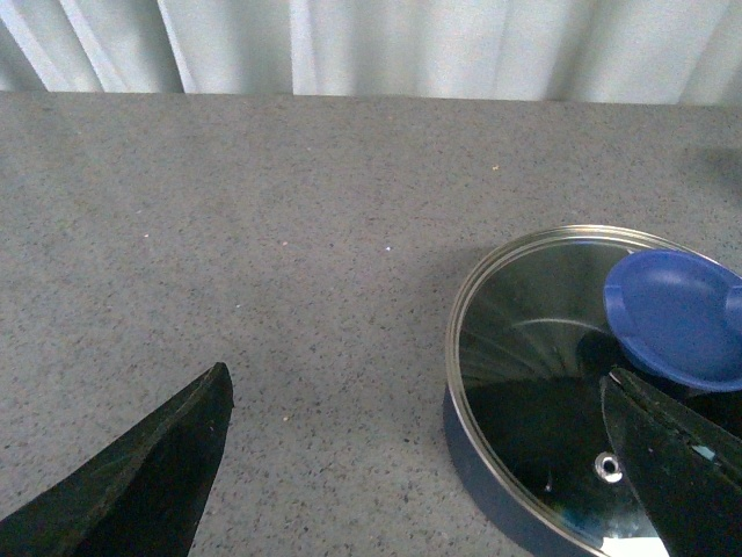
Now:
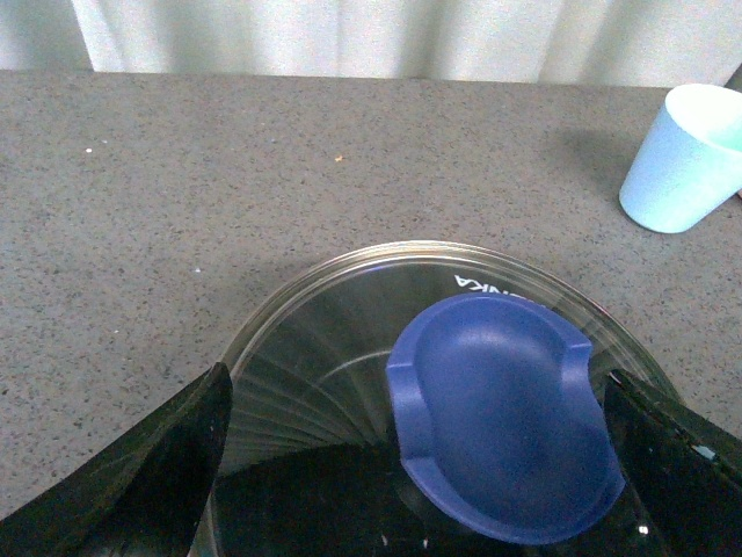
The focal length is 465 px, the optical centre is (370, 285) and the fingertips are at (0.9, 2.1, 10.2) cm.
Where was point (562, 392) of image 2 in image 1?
[725, 313]
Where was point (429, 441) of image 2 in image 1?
[634, 330]
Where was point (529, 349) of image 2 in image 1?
[699, 287]
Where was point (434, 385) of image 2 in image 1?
[632, 303]
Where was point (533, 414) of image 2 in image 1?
[703, 324]
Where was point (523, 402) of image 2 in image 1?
[695, 317]
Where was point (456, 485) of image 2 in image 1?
[653, 354]
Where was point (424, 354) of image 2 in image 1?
[626, 284]
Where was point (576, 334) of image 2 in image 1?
[737, 279]
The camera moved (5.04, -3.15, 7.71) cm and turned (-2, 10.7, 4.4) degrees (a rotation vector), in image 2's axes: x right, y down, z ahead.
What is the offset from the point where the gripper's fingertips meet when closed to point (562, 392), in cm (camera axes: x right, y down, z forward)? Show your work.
In image 1: (725, 313)
Lens distortion: small
Corrected for the turn = (725, 313) rotated by (2, -10.7, -4.4) degrees = (604, 273)
Disparity in y = 273 - 392 = -119 px
Pixels from centre = 273 - 285 = -12 px
Depth = (focal length · move down - pixels from centre · move ahead) / disparity = (465 · (-3.15) - (-12) · 7.71) / (-119) = (-1464.75 - (-92.52)) / (-119) = -1372.23 / (-119) = 11.5 cm
Right of the camera = (x - centre x) · depth / focal length = (562 - 370) · 11.5 / 465 = 4.7 cm
Down from the camera = (y - centre y) · depth / focal length = (392 - 285) · 11.5 / 465 = 2.6 cm
From the fingertips = (right, down, depth) - fingertips = (4.7, 2.6, 11.5) - (0.9, 2.1, 10.2) = (3.8, 0.5, 1.3) cm
Between the fingers? maybe
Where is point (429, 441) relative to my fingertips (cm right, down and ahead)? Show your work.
In image 1: (634, 330)
Lens distortion: small
Corrected for the turn = (634, 330) rotated by (2, -10.7, -4.4) degrees = (531, 295)
Disparity in y = 295 - 441 = -146 px
Pixels from centre = 295 - 285 = 10 px
Depth = (focal length · move down - pixels from centre · move ahead) / disparity = (465 · (-3.15) - 10 · 7.71) / (-146) = (-1464.75 - 77.1) / (-146) = -1541.85 / (-146) = 10.6 cm
Right of the camera = (x - centre x) · depth / focal length = (429 - 370) · 10.6 / 465 = 1.3 cm
Down from the camera = (y - centre y) · depth / focal length = (441 - 285) · 10.6 / 465 = 3.6 cm
From the fingertips = (right, down, depth) - fingertips = (1.3, 3.6, 10.6) - (0.9, 2.1, 10.2) = (0.4, 1.5, 0.4) cm
Between the fingers? maybe
